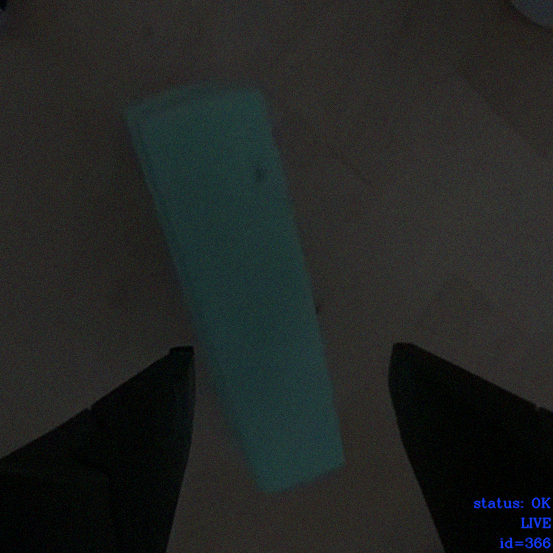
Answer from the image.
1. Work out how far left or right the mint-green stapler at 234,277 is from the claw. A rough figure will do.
left 13 mm
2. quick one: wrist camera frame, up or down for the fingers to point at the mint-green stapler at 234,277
up
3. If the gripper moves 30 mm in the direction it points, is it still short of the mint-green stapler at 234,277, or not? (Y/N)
N
